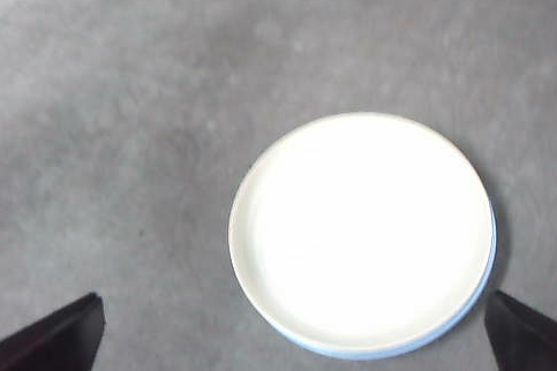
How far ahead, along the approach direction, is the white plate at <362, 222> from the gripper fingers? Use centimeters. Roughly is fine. approximately 29 cm
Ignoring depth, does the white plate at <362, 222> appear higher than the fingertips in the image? yes
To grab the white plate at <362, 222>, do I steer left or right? right
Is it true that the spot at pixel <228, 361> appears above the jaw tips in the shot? no
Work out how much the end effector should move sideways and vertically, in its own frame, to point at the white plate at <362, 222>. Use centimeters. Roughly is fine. 6 cm to the right and 11 cm down
